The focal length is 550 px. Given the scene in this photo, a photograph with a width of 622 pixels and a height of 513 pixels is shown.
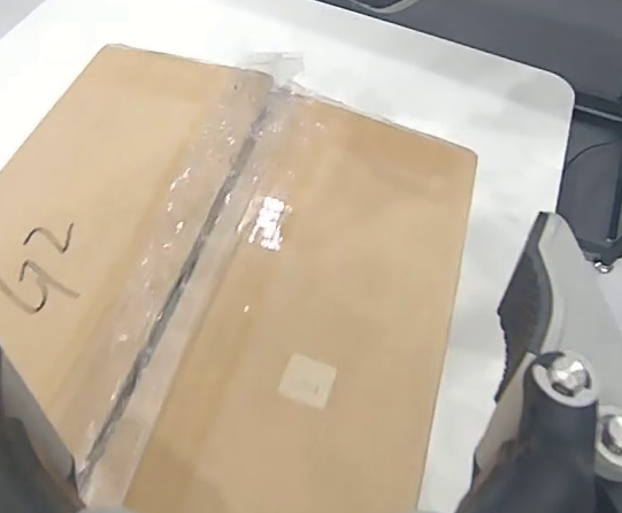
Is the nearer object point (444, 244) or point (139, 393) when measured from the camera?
point (139, 393)

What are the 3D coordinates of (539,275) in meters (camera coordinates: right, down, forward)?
(0.044, 0.004, 0.111)

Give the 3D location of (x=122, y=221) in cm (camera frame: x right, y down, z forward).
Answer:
(-9.2, -1.7, 26.2)

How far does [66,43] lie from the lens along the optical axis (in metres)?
0.56

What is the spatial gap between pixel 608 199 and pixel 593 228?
0.283ft

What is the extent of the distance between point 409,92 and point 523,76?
0.14 m

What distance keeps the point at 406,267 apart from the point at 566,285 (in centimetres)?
15.8

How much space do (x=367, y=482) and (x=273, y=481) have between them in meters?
0.04

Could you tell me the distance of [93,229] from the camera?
0.26 m

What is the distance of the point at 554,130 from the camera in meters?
0.55

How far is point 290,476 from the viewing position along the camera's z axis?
0.22m

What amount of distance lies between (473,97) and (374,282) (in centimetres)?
37.8

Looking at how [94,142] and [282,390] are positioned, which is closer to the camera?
[282,390]

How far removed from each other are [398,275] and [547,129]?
37.4 cm

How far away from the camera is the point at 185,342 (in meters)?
0.24

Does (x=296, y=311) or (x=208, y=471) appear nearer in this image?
(x=208, y=471)

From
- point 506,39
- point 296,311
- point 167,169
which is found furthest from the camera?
point 506,39

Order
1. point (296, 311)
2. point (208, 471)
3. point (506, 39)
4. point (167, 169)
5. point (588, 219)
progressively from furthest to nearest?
point (588, 219) > point (506, 39) > point (167, 169) > point (296, 311) > point (208, 471)

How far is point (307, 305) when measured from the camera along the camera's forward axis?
252mm

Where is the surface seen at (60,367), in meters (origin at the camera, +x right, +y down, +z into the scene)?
(-0.104, 0.047, 0.226)

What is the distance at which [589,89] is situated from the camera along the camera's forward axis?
871mm

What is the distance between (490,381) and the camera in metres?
0.42

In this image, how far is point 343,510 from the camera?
0.21 m
